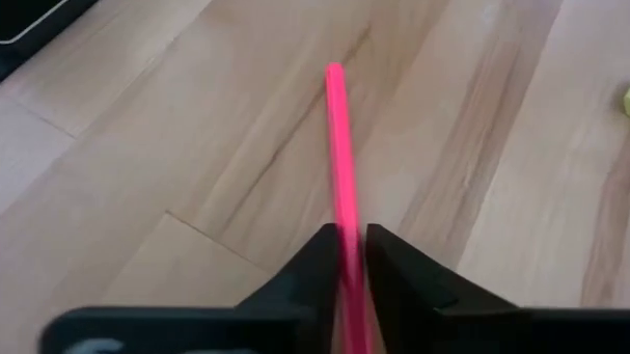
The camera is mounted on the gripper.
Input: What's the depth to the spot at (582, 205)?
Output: 112 millimetres
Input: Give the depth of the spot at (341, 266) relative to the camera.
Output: 97 millimetres
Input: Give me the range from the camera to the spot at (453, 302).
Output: 59 millimetres
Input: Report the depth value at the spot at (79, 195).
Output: 110 millimetres
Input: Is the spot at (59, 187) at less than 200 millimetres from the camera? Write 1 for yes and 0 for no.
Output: 1
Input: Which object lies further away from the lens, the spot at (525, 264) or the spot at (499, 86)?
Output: The spot at (499, 86)
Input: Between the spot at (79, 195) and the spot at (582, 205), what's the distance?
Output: 169 millimetres
